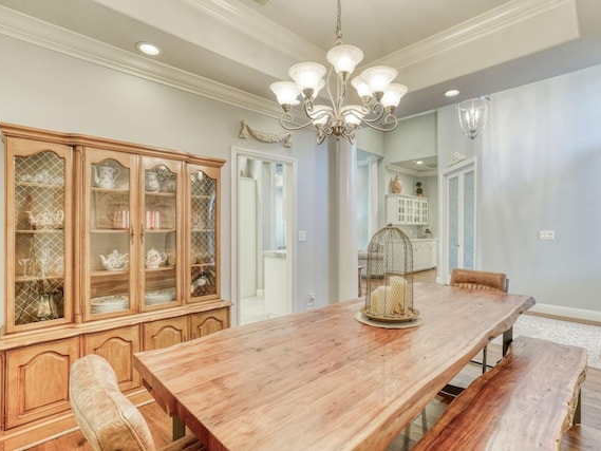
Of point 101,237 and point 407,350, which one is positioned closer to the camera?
point 407,350

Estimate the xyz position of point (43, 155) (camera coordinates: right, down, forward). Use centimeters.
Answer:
(-158, -43, 208)

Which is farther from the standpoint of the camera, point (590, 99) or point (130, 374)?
point (590, 99)

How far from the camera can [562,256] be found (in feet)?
14.2

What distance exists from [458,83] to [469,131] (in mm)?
1750

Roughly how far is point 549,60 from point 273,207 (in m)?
4.50

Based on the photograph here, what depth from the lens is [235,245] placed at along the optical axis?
10.6ft

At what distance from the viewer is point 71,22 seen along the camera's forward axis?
219 cm

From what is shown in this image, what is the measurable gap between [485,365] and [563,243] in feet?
9.53

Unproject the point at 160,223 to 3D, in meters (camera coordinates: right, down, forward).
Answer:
(-1.10, -0.02, 2.61)

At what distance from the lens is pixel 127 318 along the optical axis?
7.58ft

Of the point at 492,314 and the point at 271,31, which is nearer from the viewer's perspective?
the point at 492,314

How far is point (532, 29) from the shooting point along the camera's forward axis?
2.32 m

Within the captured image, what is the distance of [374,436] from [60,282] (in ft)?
7.13

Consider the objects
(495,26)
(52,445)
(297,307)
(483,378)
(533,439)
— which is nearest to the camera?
(533,439)

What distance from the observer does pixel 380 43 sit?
2937 millimetres

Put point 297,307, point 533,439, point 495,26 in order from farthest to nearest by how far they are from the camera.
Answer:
point 297,307, point 495,26, point 533,439

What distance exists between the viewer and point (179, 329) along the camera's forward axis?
2540 millimetres

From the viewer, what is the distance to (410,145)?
295 inches

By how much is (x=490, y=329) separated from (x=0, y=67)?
3277 mm

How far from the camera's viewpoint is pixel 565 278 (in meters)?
4.32

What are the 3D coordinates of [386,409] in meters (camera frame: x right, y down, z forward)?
(0.25, 0.53, 0.92)

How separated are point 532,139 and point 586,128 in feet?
2.01
